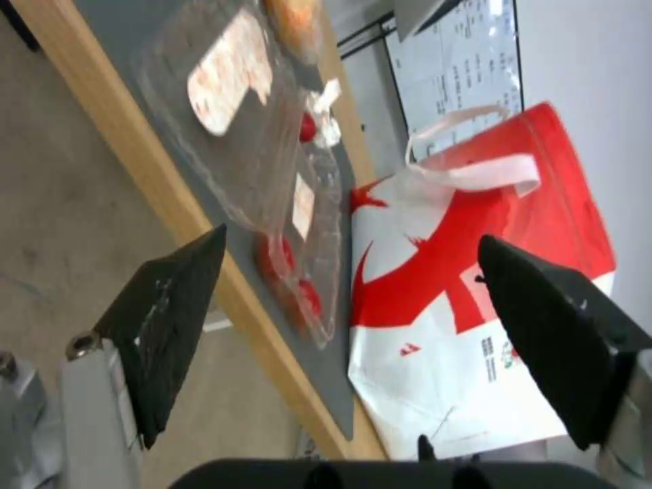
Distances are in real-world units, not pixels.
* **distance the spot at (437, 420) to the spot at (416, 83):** 295.6 cm
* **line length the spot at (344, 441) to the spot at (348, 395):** 4.2 cm
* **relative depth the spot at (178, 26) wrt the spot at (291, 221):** -10.1 cm
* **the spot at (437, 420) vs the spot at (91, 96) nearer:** The spot at (91, 96)
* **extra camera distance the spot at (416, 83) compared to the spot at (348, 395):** 261.3 cm
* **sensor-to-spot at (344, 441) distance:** 32.3 cm
